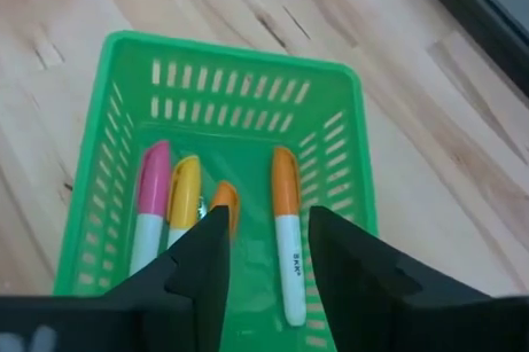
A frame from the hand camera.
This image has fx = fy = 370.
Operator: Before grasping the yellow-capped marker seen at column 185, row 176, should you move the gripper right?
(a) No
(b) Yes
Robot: (a)
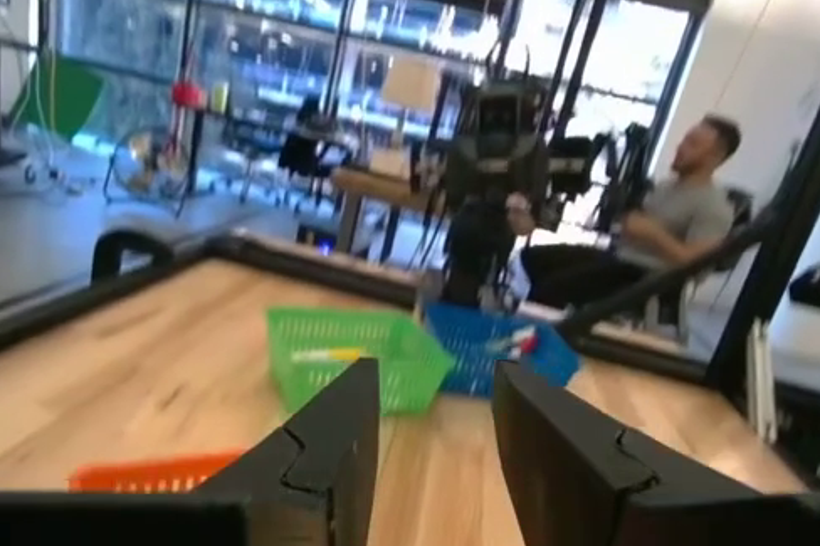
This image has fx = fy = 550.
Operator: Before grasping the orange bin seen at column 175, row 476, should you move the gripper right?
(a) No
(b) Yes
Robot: (a)
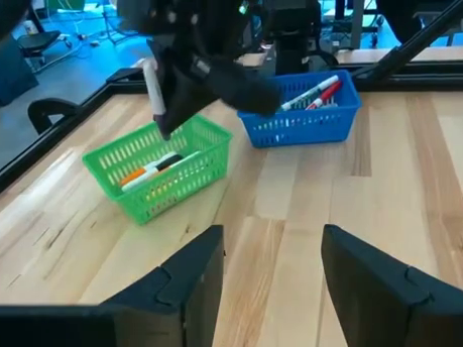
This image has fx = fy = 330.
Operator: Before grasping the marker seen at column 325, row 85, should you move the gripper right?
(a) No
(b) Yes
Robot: (b)
